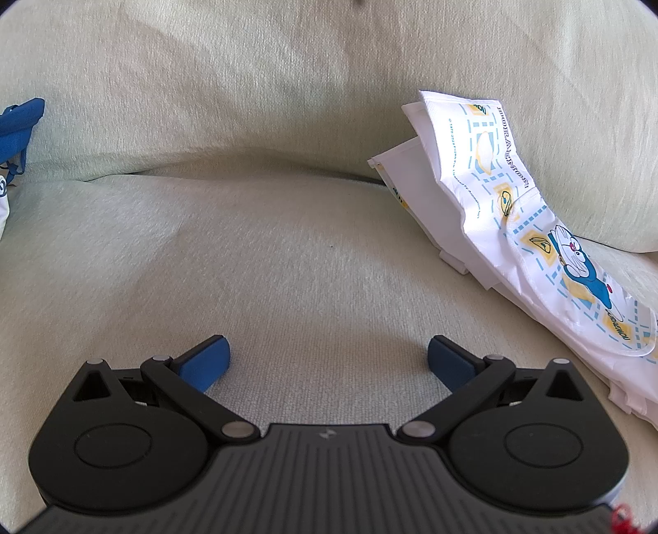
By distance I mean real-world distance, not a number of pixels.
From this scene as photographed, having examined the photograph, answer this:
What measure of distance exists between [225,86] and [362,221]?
21.9 centimetres

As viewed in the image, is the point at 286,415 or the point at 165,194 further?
the point at 165,194

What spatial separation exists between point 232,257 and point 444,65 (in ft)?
0.956

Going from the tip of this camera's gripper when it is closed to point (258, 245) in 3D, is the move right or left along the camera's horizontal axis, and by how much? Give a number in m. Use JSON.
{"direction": "left", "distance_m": 0.050}

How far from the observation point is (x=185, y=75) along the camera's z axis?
0.689ft

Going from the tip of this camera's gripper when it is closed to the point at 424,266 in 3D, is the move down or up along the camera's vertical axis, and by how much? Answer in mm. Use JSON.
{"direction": "up", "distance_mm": 40}

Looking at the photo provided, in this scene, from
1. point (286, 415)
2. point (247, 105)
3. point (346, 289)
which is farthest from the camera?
point (247, 105)

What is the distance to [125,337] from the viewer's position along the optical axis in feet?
0.405

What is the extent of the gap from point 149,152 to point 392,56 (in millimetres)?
323

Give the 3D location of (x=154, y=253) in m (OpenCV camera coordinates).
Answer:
(-0.135, -0.016, 0.177)

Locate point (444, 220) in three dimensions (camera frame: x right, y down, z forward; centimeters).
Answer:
(9.4, -4.2, 18.9)

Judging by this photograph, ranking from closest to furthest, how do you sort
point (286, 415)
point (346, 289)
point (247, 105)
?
point (286, 415) → point (346, 289) → point (247, 105)

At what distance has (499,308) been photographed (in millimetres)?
168

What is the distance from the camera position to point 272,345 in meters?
0.136

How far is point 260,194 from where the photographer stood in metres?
0.247

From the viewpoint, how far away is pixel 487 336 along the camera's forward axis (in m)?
0.149

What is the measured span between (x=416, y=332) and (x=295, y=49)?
289 millimetres

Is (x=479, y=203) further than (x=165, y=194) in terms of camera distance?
No

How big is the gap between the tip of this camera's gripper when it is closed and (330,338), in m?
0.012

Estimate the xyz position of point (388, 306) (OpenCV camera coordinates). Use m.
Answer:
(0.040, 0.021, 0.162)

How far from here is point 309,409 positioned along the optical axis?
112 mm

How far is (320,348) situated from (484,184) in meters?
0.188

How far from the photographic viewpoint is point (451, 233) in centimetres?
18.7

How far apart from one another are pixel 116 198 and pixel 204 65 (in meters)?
0.192

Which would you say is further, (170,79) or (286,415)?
(170,79)

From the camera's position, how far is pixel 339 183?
284mm

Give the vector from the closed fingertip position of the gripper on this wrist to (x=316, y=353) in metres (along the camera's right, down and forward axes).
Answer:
(-0.004, 0.007, 0.004)
